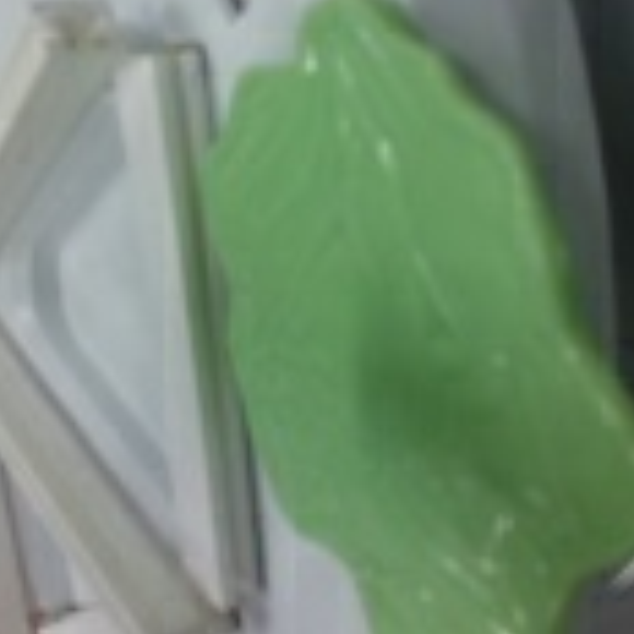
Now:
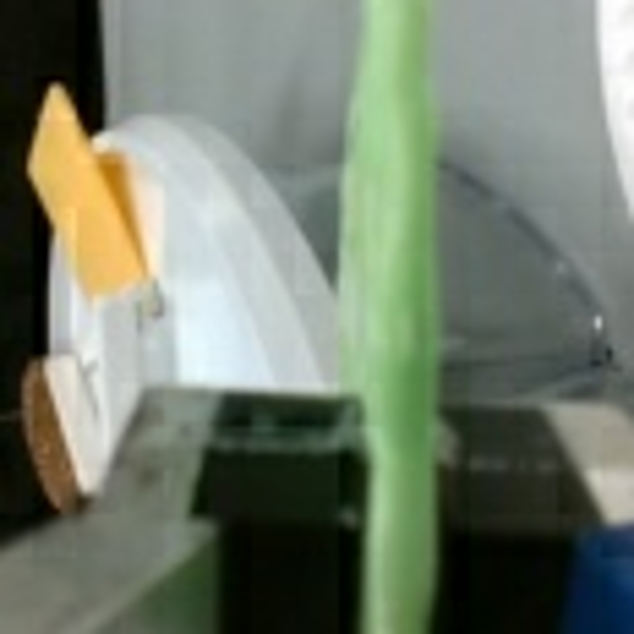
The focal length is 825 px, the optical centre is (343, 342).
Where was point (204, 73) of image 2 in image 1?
out of view
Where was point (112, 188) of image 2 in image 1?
out of view
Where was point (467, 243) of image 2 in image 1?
out of view
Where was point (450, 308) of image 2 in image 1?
out of view
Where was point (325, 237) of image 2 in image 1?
out of view
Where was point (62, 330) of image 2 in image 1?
out of view
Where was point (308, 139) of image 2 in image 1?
out of view
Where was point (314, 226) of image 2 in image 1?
out of view
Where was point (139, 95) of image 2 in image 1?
out of view
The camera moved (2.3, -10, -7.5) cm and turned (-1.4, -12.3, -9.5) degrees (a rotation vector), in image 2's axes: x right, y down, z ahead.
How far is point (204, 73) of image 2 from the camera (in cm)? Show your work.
Match in image 1: out of view, so can't triangulate
Depth ≈ 40.1 cm
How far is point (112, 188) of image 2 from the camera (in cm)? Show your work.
Match in image 1: out of view, so can't triangulate
Depth ≈ 24.6 cm
